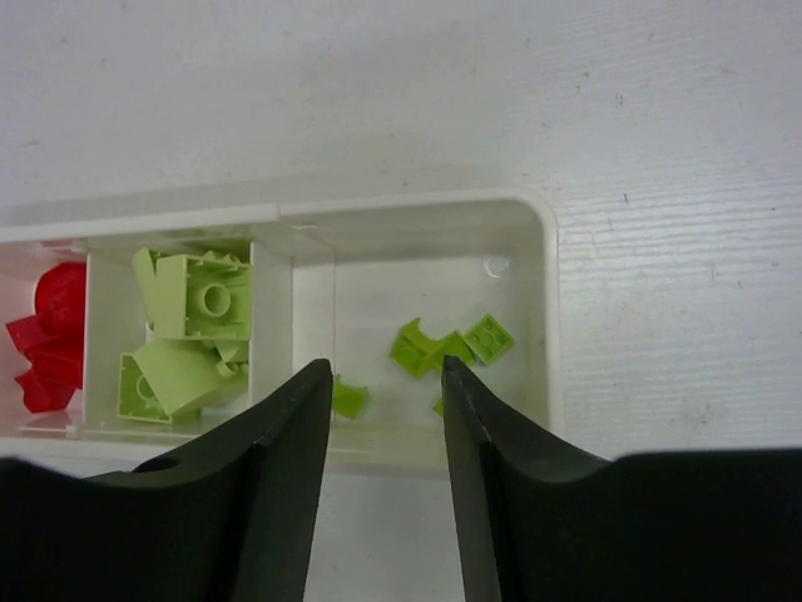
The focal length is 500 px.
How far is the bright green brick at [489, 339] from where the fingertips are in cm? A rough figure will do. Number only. 8
